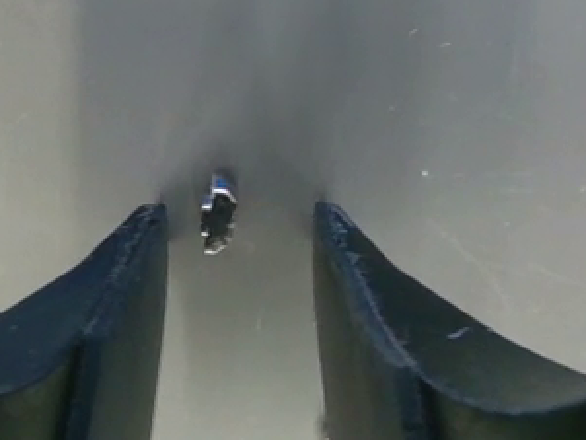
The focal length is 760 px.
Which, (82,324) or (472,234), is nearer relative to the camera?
(82,324)

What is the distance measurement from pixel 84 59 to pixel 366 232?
2.55 inches

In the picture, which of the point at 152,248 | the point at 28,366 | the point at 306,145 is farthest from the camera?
the point at 306,145

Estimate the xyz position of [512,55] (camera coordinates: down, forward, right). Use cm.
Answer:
(-3.1, 14.4, 4.1)

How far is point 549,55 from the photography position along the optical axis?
145mm

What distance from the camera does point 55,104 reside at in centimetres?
14.2

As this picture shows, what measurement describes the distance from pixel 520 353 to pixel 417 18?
78 millimetres

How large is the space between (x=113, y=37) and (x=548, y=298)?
0.101m

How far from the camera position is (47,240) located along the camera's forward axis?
151mm

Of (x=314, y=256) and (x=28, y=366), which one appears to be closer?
(x=28, y=366)

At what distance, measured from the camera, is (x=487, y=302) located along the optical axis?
16.1 cm

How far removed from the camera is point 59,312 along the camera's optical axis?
9.2cm

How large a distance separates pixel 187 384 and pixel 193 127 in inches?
2.18

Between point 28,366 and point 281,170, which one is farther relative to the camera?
point 281,170

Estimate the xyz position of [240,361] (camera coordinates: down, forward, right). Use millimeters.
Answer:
(29, 162, -11)

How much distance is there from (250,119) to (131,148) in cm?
2.4

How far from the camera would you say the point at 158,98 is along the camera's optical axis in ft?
0.469

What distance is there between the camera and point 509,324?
163 mm

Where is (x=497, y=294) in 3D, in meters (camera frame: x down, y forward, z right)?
(0.015, 0.160, 0.041)

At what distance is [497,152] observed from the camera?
0.493 feet

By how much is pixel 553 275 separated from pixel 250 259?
61mm

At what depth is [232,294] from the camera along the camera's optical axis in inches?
6.19

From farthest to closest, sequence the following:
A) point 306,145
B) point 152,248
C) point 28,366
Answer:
point 306,145 > point 152,248 > point 28,366
